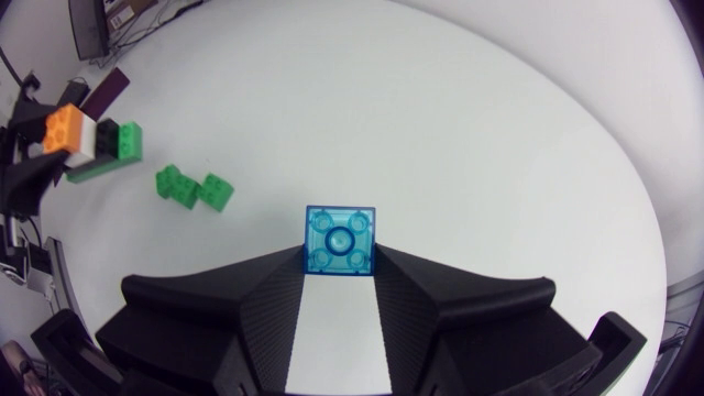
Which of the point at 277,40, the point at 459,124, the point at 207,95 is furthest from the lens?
the point at 277,40

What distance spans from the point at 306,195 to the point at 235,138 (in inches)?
5.02

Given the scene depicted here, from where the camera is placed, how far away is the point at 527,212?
23.5 centimetres

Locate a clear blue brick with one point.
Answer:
(340, 242)

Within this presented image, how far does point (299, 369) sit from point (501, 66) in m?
0.528

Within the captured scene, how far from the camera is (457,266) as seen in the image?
21.8cm

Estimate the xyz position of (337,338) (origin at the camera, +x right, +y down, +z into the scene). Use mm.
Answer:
(-5, 138, 197)

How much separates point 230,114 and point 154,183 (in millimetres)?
146

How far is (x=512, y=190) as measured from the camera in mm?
248

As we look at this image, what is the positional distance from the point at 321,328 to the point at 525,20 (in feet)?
1.936

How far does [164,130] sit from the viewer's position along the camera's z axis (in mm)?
318

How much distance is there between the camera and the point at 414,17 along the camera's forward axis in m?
0.418

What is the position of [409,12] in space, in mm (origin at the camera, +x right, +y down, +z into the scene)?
(143, -369, 429)

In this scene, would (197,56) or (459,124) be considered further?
(197,56)

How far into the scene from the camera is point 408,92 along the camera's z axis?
0.316m

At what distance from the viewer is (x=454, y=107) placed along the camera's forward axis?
0.994ft

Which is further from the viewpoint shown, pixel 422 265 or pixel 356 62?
pixel 356 62

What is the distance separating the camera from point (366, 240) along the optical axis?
10.7 centimetres
